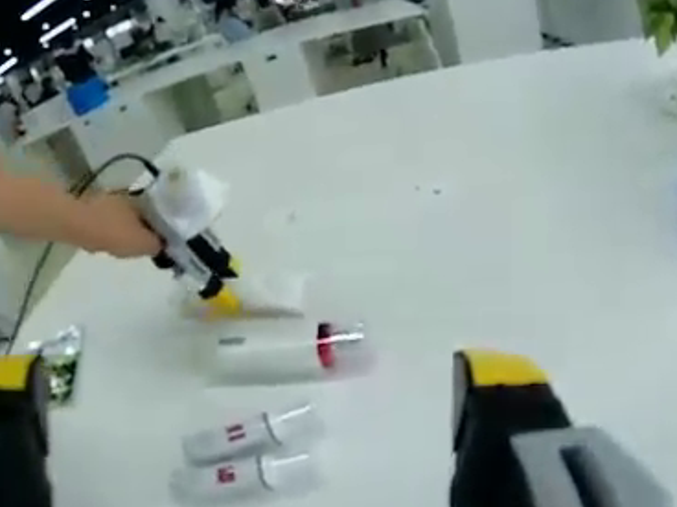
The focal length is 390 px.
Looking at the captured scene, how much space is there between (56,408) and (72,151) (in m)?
3.692

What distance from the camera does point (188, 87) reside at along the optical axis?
2.835m

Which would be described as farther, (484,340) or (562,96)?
(562,96)

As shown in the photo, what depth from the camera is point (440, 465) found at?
0.271m

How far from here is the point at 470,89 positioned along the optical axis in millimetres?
804

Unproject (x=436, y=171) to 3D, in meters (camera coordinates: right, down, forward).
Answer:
(0.159, -0.123, 0.589)

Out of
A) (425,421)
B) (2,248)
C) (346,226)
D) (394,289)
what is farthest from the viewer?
(2,248)

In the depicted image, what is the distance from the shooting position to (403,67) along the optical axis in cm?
298.7

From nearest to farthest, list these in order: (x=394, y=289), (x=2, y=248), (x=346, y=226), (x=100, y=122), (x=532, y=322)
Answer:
(x=532, y=322) → (x=394, y=289) → (x=346, y=226) → (x=2, y=248) → (x=100, y=122)

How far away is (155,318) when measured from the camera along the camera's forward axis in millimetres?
478

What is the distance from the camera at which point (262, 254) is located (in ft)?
1.766

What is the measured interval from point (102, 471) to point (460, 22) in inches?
108.49

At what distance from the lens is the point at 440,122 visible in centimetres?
71.6

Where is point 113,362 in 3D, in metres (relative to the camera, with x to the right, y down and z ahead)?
(-0.278, 0.154, 0.423)

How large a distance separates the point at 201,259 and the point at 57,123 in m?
3.071

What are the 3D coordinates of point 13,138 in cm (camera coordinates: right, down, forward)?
(-310.9, -102.4, 262.5)

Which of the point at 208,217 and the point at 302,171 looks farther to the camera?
the point at 302,171

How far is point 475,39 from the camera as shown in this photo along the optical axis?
87.17 inches

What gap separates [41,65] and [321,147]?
527.1cm

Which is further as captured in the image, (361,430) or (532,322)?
(532,322)

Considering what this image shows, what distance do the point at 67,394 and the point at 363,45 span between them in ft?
10.673

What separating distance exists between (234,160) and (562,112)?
0.713 m

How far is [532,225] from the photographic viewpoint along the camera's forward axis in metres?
0.444
